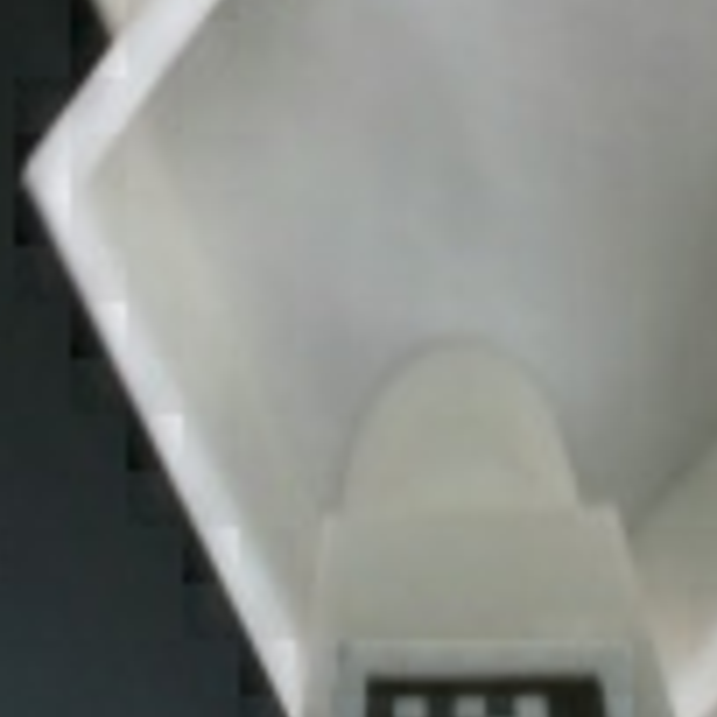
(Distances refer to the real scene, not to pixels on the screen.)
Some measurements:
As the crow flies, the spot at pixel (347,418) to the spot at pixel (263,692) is 1.0 inches.
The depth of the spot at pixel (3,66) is 5.6 inches.
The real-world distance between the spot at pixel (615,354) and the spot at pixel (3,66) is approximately 3.2 inches.
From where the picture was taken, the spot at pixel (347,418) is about 5.8 inches away.
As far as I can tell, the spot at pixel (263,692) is 6.1 inches from the camera.
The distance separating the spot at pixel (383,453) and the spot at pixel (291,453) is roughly 0.5 inches.
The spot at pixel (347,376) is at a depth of 5.8 inches.
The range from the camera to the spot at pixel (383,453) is 5.5 inches.
